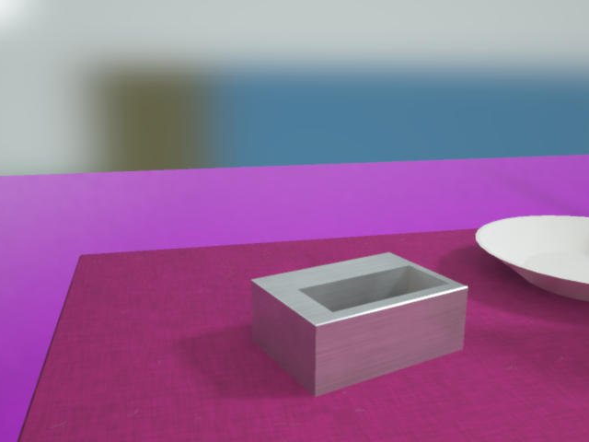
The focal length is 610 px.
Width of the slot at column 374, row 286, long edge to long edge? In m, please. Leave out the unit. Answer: 0.034
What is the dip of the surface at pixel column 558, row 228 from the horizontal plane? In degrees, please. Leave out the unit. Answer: 34
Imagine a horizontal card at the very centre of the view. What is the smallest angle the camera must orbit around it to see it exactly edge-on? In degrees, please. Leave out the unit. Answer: 15
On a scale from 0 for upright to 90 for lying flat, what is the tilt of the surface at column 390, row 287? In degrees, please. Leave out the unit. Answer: 0
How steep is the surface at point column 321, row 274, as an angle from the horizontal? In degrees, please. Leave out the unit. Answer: 0
